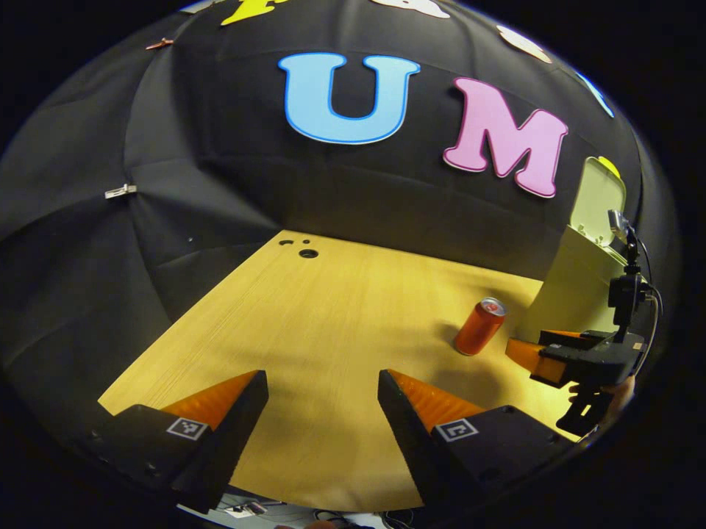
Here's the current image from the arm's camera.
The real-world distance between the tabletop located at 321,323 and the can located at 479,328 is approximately 27.8 cm.
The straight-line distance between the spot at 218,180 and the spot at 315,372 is 64.3 cm.
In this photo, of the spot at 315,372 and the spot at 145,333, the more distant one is the spot at 145,333.
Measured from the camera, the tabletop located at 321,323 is 40.3 cm away.
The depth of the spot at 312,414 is 23.8 cm.
